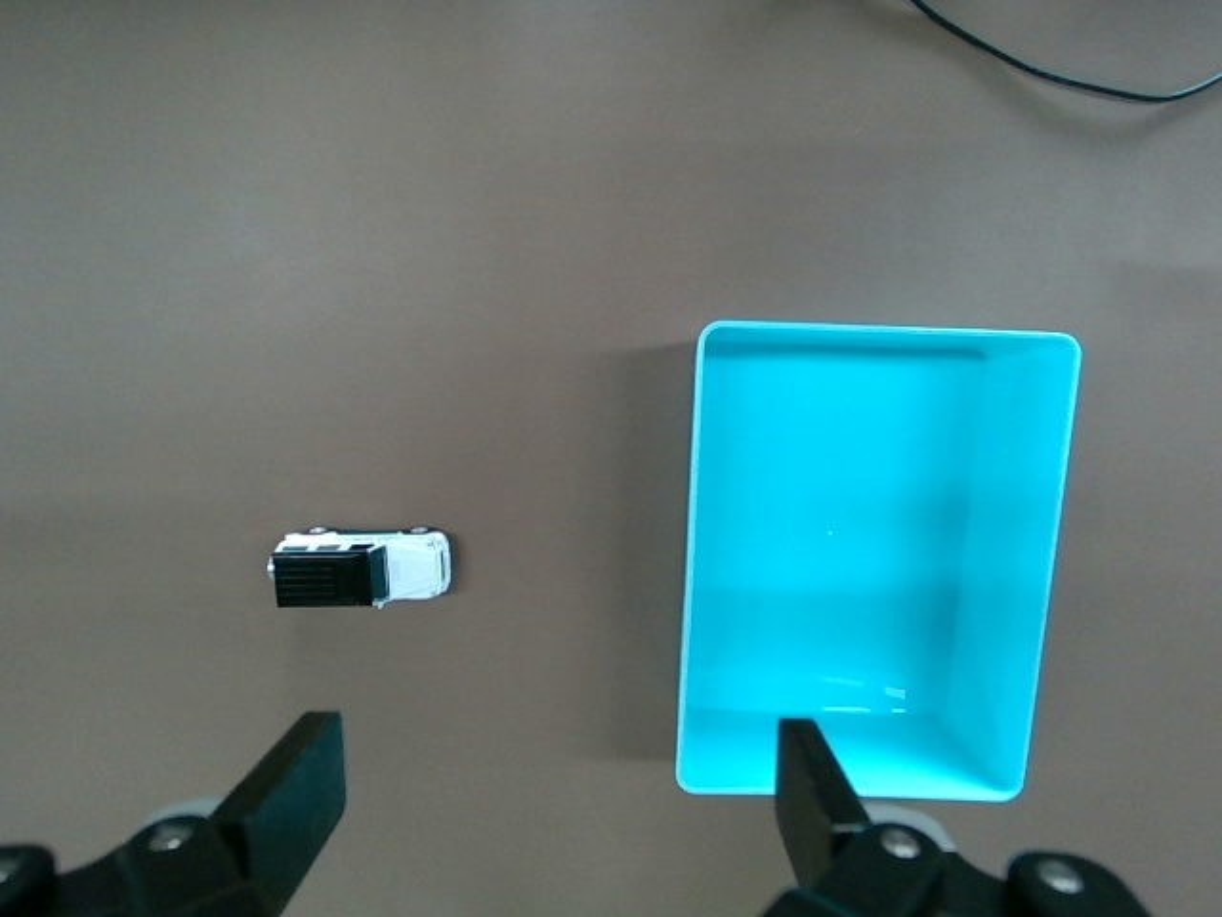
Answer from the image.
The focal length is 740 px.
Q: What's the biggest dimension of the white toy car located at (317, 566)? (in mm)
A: I'd say 129 mm.
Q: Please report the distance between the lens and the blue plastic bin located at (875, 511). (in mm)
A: It's roughly 580 mm from the lens.
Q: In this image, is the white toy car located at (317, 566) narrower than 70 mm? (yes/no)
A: Yes.
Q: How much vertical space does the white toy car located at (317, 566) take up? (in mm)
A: It's 52 mm tall.
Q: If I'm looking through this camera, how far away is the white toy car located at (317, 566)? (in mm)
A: It's about 534 mm away.
